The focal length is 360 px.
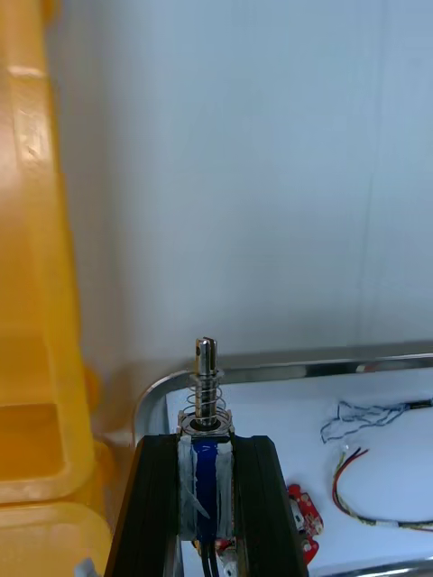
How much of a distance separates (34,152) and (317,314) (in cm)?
20.8

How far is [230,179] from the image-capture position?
0.763 feet

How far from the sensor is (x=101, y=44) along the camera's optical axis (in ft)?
0.67

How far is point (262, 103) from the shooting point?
224 mm

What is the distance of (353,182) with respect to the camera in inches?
9.54

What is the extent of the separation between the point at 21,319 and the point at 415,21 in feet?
1.05

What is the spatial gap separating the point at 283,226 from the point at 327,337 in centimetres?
9.2

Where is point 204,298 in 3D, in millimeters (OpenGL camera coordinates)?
(-2, -13, -249)

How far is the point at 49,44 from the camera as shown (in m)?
0.20

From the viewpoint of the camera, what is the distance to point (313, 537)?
31.4 centimetres

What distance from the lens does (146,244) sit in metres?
0.24

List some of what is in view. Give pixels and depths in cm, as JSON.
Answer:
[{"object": "metal tray", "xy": [290, 364], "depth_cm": 25.3}]

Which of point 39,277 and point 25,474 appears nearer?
point 39,277

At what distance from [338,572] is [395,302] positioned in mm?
263

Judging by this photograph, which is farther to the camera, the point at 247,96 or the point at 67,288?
the point at 247,96

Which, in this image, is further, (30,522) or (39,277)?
(30,522)

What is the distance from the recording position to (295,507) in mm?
286

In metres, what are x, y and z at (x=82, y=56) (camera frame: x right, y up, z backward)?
(-0.074, 0.131, -0.206)
